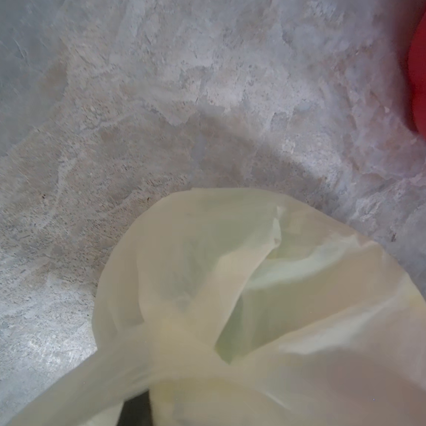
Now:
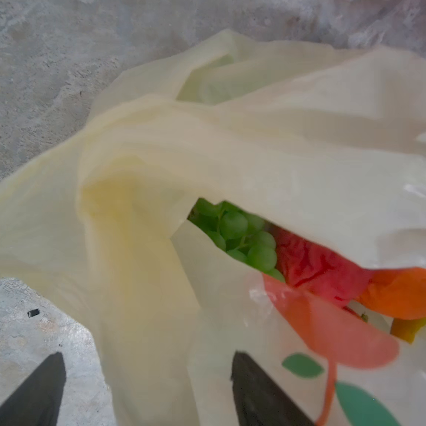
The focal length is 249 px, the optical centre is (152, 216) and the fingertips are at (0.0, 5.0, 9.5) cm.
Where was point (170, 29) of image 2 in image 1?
[233, 163]
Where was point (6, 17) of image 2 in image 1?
[101, 119]
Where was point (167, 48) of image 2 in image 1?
[227, 178]
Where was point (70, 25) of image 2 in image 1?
[154, 139]
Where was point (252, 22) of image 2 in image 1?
[294, 172]
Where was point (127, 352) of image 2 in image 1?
out of view
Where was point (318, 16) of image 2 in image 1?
[339, 179]
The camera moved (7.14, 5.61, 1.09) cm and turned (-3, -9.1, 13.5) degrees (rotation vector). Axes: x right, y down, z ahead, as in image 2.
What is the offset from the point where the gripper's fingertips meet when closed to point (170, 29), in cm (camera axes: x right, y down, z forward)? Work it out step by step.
Match in image 1: (233, 163)
Lens distortion: small
Corrected for the turn = (233, 163) rotated by (3, 9.1, -13.5) degrees = (263, 122)
Parallax in x = 263 - 170 = 93 px
Pixels from centre = 263 - 152 = 111 px
Depth = (focal length * move right - pixels from centre * move ahead) / parallax = (249 * 7.14 - 111 * 1.09) / 93 = (1777.86 - 120.99) / 93 = 1656.87 / 93 = 17.8 cm
Right of the camera ≈ 1.3 cm
Down from the camera ≈ -12.5 cm
From the fingertips = (right, down, depth) - fingertips = (1.3, -12.5, 17.8) - (0.0, 5.0, 9.5) = (1.3, -17.5, 8.3) cm
Between the fingers? no
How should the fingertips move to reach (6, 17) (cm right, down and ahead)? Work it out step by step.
Match in image 1: (101, 119)
Lens distortion: small
Corrected for the turn = (101, 119) rotated by (3, 9.1, -13.5) degrees = (118, 117)
Parallax in x = 118 - 6 = 112 px
Pixels from centre = 118 - 152 = -34 px
Depth = (focal length * move right - pixels from centre * move ahead) / parallax = (249 * 7.14 - (-34) * 1.09) / 112 = (1777.86 - (-37.06)) / 112 = 1814.92 / 112 = 16.2 cm
Right of the camera ≈ -9.5 cm
Down from the camera ≈ -12.1 cm
From the fingertips = (right, down, depth) - fingertips = (-9.5, -12.1, 16.2) - (0.0, 5.0, 9.5) = (-9.5, -17.1, 6.7) cm
Between the fingers? no
